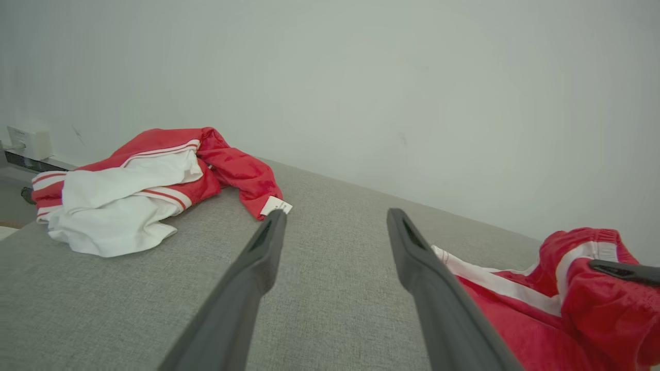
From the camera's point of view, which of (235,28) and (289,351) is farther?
(235,28)

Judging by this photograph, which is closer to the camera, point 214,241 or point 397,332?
point 397,332

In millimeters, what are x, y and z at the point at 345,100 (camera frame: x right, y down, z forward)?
(38, -184, 596)

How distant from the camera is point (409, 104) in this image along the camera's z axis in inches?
23.29

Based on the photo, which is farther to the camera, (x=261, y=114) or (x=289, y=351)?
(x=261, y=114)

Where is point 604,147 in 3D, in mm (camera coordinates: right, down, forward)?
(690, -80, 603)

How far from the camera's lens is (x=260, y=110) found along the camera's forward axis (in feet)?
2.03

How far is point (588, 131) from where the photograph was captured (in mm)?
591

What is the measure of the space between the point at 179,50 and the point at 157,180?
469 millimetres

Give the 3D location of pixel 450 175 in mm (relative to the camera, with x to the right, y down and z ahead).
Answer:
(315, -10, 658)

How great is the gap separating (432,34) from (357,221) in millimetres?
450

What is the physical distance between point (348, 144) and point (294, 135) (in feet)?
0.45

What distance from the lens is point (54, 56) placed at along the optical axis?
0.59m

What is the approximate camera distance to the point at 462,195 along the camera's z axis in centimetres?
67.9

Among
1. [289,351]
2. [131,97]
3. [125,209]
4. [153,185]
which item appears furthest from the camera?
[131,97]

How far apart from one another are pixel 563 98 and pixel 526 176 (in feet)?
0.65

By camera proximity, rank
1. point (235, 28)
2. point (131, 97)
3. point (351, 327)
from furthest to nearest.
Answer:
point (131, 97), point (235, 28), point (351, 327)

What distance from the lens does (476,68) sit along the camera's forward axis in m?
0.55

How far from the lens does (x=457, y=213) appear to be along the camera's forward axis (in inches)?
27.68

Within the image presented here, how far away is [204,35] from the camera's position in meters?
0.56

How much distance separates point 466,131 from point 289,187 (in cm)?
47.1

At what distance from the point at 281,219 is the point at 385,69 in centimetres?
55.1

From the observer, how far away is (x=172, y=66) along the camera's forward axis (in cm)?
58.8
